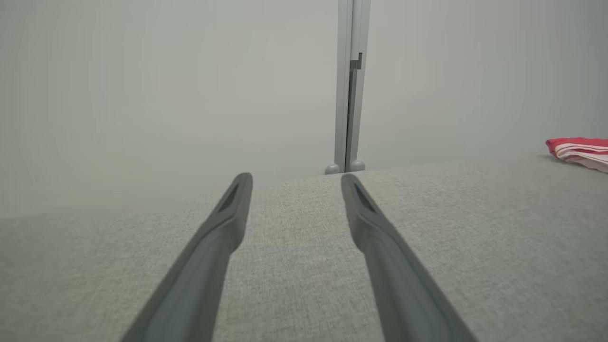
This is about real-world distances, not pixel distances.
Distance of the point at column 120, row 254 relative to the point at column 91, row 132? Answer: 0.451 metres
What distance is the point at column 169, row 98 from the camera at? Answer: 0.474 metres
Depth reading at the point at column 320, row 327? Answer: 0.119 metres
